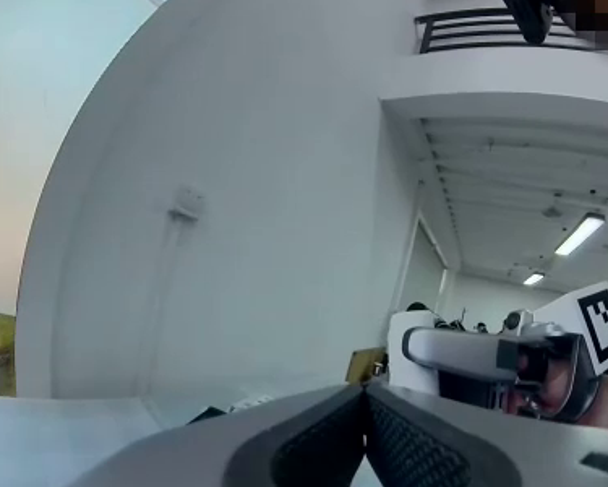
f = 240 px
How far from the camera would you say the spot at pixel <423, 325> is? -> 15.8 cm, roughly.
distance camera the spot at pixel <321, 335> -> It's about 129.7 cm away.
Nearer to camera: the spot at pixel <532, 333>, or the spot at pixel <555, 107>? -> The spot at pixel <532, 333> is closer.
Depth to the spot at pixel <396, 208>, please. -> About 187.1 cm.
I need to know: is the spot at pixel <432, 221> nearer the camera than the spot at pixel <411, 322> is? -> no
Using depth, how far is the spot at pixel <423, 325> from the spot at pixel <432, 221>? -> It's about 304.8 cm.
